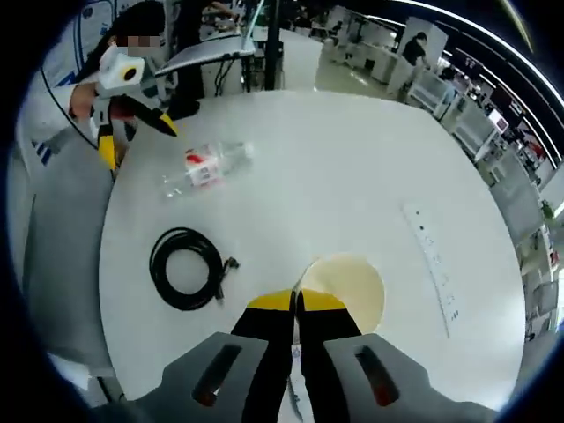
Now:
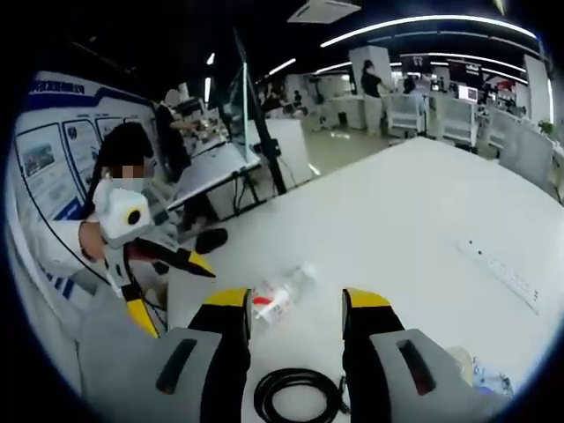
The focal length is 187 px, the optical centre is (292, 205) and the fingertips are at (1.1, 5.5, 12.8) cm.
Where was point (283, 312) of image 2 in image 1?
[210, 177]
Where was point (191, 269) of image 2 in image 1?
[159, 126]
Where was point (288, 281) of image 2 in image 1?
[226, 151]
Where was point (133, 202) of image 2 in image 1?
[133, 61]
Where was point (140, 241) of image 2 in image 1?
[126, 97]
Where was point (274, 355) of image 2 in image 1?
[187, 216]
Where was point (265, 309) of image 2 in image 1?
[195, 168]
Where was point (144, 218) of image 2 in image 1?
[138, 76]
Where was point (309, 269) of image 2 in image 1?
[250, 150]
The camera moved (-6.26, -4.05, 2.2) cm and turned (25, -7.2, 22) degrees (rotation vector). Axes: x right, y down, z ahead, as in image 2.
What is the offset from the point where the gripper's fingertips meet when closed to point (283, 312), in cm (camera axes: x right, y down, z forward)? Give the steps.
Same point in image 1: (210, 177)
Lens distortion: too large to triangulate
Estimated depth ≈ 24.4 cm
Right of the camera ≈ -1.4 cm
Down from the camera ≈ 15.9 cm
From the fingertips = (right, down, depth) − fingertips = (-1.4, 15.9, 24.4) − (1.1, 5.5, 12.8) = (-2.5, 10.4, 11.6) cm
Would closing now pinch that exact spot? no
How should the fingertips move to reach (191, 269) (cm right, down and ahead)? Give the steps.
Same point in image 1: (159, 126)
Lens distortion: too large to triangulate
Estimated depth ≈ 23.9 cm
Right of the camera ≈ -15.1 cm
Down from the camera ≈ 9.6 cm
From the fingertips = (right, down, depth) − fingertips = (-15.1, 9.6, 23.9) − (1.1, 5.5, 12.8) = (-16.2, 4.1, 11.1) cm
Would closing now pinch that exact spot? no
